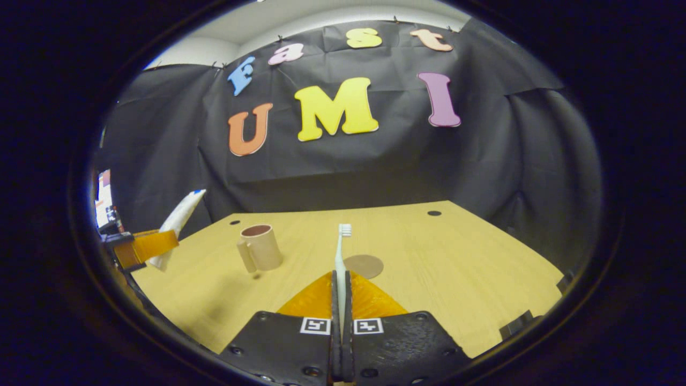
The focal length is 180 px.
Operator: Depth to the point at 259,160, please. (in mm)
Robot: 792 mm.
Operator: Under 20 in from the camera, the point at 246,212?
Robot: No.
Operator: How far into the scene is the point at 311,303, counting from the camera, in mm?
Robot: 88 mm.
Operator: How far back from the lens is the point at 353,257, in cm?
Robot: 38.1 cm.
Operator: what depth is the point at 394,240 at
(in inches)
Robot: 17.0 in.
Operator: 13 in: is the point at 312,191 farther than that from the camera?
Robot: Yes.
